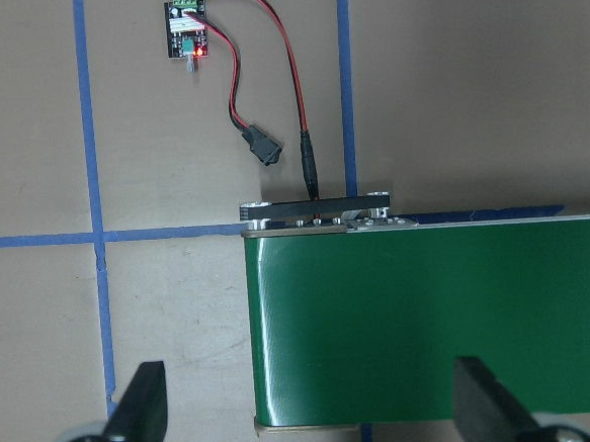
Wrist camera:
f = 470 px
To get my fingers lined up with the small circuit board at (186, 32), which way and how far do I move sideways (centimetres)?
Left: 8.8 cm
How far does the TCP still need to travel forward to reach the level of the small circuit board (centimetres)?
27.8 cm
